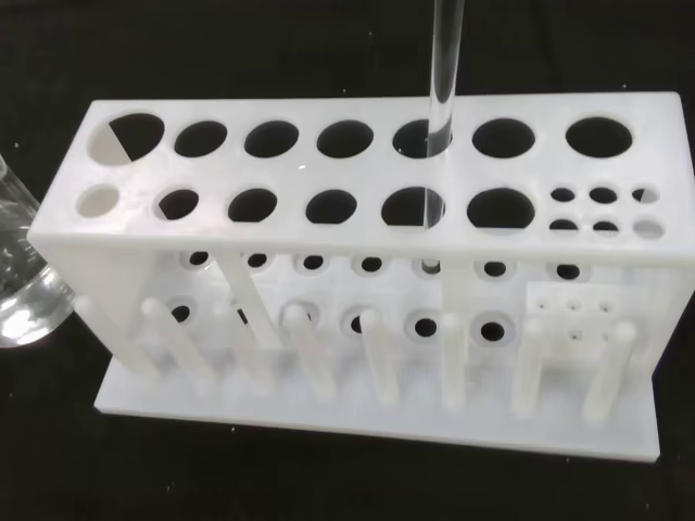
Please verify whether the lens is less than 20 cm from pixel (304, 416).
no
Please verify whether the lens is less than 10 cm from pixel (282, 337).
no
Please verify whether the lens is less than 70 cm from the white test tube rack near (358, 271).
yes
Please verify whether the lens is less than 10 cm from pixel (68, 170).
no
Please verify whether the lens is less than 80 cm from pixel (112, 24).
yes
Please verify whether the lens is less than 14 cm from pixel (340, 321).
no
